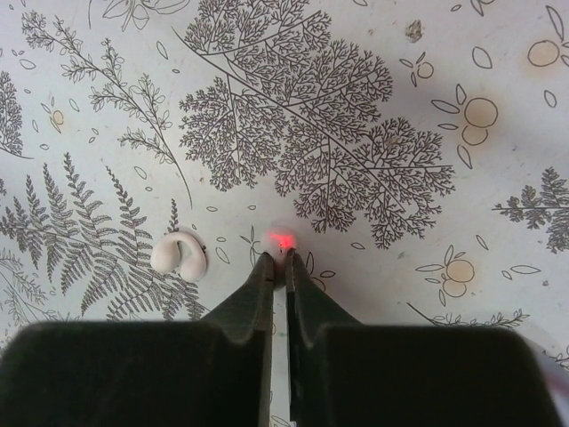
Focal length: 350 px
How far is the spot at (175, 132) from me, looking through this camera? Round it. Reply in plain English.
Measured from the camera, the spot at (175, 132) is 6in away.
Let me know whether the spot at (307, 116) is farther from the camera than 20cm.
No.
